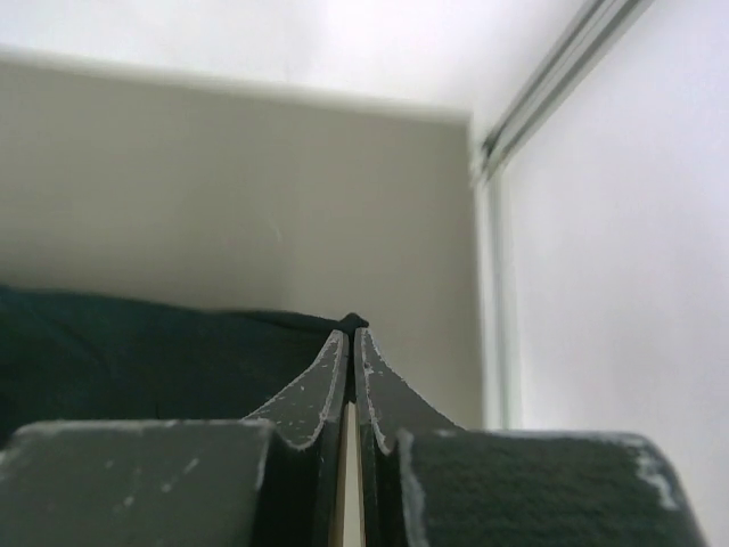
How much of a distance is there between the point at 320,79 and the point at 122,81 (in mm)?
203

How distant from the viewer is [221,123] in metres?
0.458

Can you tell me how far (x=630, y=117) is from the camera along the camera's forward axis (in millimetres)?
347

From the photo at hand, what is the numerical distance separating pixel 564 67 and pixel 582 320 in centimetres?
23.2

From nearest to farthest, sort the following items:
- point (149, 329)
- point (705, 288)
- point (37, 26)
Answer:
point (705, 288) → point (149, 329) → point (37, 26)

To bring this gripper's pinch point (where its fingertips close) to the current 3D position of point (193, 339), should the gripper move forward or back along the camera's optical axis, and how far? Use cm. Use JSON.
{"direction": "forward", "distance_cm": 22.2}

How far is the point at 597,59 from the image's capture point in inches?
15.21

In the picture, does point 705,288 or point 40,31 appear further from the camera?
point 40,31

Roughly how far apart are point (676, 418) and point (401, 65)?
1.254ft

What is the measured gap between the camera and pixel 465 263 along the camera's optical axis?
463 millimetres

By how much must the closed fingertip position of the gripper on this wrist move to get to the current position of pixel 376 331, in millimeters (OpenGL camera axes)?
(15, -31, -277)

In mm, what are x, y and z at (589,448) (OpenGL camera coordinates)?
(17, -13, -33)

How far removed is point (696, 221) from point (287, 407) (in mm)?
308

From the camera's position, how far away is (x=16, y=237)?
15.43 inches

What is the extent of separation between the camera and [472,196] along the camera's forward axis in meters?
0.486

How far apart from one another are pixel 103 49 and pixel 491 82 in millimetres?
396

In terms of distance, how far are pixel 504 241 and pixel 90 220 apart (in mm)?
434

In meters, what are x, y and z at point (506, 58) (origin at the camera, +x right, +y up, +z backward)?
(0.139, 0.214, -0.433)

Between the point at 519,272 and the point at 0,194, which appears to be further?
the point at 519,272

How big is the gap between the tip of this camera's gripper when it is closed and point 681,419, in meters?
0.254

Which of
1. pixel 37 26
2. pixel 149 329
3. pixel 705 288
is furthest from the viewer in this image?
pixel 37 26

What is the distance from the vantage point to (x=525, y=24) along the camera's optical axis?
39.4 centimetres

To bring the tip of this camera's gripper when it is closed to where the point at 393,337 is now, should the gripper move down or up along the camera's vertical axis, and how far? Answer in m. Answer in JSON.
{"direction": "down", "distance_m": 0.038}

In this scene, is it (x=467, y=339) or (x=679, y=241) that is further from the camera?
(x=467, y=339)

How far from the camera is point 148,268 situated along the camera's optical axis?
404 mm

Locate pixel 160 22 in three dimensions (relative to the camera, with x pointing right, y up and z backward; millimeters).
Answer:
(-188, 235, -406)

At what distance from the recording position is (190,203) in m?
0.428
